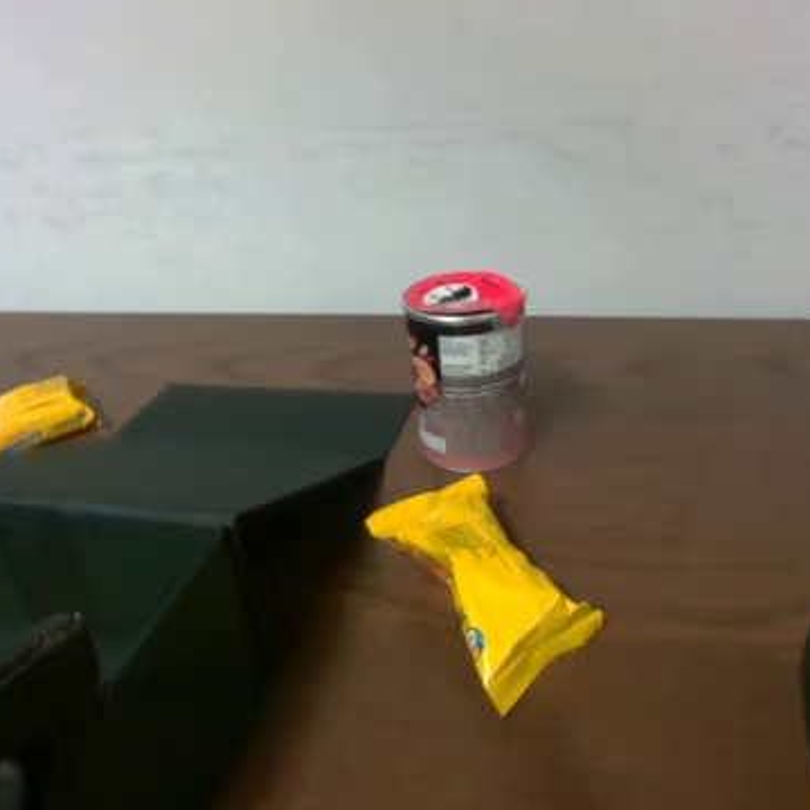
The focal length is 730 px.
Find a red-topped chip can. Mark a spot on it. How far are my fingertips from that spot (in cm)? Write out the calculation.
Where the fingertips would meet: at (437, 670), depth ≈ 9.5 cm
Red-topped chip can: at (462, 304), depth ≈ 39.9 cm
Forward = object depth - fingertip depth = 39.9 - 9.5 = 30.4 cm
Right of the fingertips ≈ 1.3 cm
Down from the fingertips ≈ -8.8 cm
Total distance = √(forward² + right² + down²) = √(30.4² + 1.3² + (-8.8)²) = 31.7 cm
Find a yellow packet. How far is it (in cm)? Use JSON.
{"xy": [523, 622], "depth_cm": 29.5}
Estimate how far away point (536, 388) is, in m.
0.51
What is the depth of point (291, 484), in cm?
37.6
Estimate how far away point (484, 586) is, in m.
0.31
